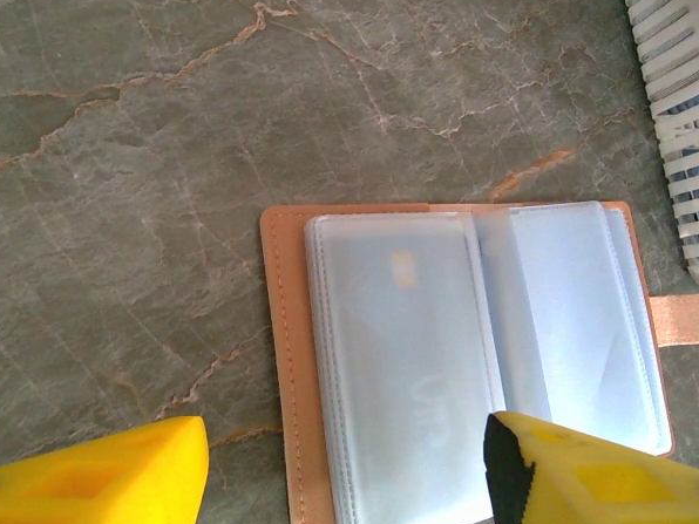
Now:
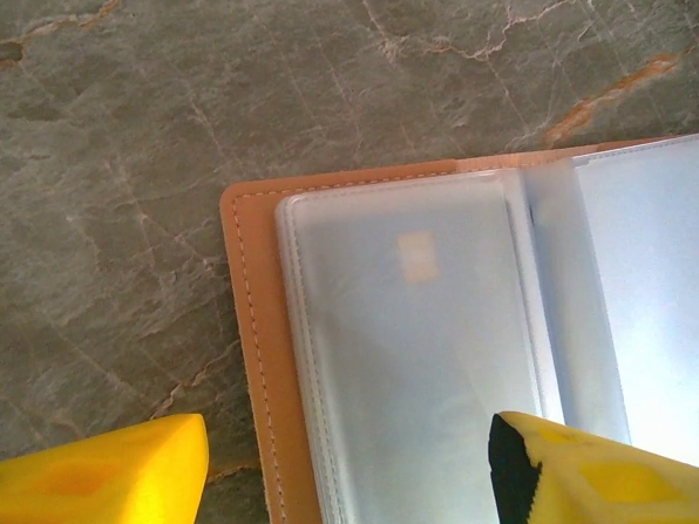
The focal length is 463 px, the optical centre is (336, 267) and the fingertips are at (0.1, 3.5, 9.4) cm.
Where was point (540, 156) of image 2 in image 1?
[485, 207]
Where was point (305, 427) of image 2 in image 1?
[319, 394]
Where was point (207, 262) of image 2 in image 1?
[245, 263]
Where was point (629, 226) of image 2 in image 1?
[546, 260]
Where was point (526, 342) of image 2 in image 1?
[478, 338]
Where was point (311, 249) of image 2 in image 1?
[331, 256]
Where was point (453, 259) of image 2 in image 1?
[428, 273]
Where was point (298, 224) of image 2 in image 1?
[323, 237]
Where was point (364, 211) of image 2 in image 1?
[368, 232]
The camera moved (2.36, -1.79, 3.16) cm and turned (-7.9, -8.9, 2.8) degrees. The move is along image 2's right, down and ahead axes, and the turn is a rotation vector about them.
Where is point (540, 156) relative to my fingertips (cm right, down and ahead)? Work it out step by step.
In image 1: (485, 207)
Lens distortion: small
Corrected for the turn = (485, 207) rotated by (7.9, 8.9, -2.8) degrees = (570, 124)
Shift in y = 124 - 156 = -32 px
Pixels from centre = 124 - 267 = -143 px
Depth = (focal length · move down - pixels from centre · move ahead) / shift = (463 · (-1.79) - (-143) · 3.16) / (-32) = (-828.77 - (-451.88)) / (-32) = -376.89 / (-32) = 11.8 cm
Right of the camera = (x - centre x) · depth / focal length = (540 - 336) · 11.8 / 463 = 5.2 cm
Down from the camera = (y - centre y) · depth / focal length = (156 - 267) · 11.8 / 463 = -2.8 cm
From the fingertips = (right, down, depth) - fingertips = (5.2, -2.8, 11.8) - (0.1, 3.5, 9.4) = (5.1, -6.3, 2.4) cm
Is that point where the fingertips would close? no
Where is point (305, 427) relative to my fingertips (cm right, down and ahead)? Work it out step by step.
In image 1: (319, 394)
Lens distortion: small
Corrected for the turn = (319, 394) rotated by (7.9, 8.9, -2.8) degrees = (395, 327)
Shift in y = 327 - 427 = -100 px
Pixels from centre = 327 - 267 = 60 px
Depth = (focal length · move down - pixels from centre · move ahead) / shift = (463 · (-1.79) - 60 · 3.16) / (-100) = (-828.77 - 189.6) / (-100) = -1018.37 / (-100) = 10.2 cm
Right of the camera = (x - centre x) · depth / focal length = (305 - 336) · 10.2 / 463 = -0.7 cm
Down from the camera = (y - centre y) · depth / focal length = (427 - 267) · 10.2 / 463 = 3.5 cm
From the fingertips = (right, down, depth) - fingertips = (-0.7, 3.5, 10.2) - (0.1, 3.5, 9.4) = (-0.8, 0.0, 0.8) cm
Is that point where the fingertips would close? maybe
